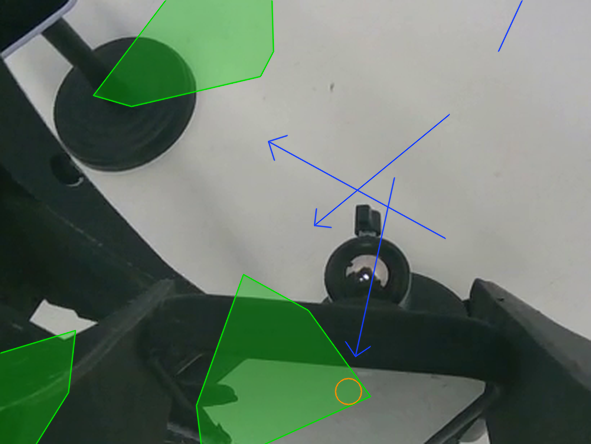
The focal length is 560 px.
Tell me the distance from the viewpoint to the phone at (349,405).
12.8 centimeters
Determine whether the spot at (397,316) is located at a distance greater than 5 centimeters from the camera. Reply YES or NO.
YES
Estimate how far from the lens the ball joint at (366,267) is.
17.3 centimeters
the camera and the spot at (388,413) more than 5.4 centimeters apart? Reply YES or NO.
YES
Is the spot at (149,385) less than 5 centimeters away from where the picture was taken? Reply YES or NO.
NO
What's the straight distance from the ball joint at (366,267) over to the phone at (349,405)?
5.4 centimeters
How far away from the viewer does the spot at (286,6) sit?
44.5 centimeters
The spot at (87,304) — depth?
18.3 centimeters
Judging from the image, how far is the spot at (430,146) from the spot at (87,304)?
25.8 centimeters
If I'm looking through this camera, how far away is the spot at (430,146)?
37.3 centimeters
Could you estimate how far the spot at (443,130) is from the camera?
37.5 centimeters
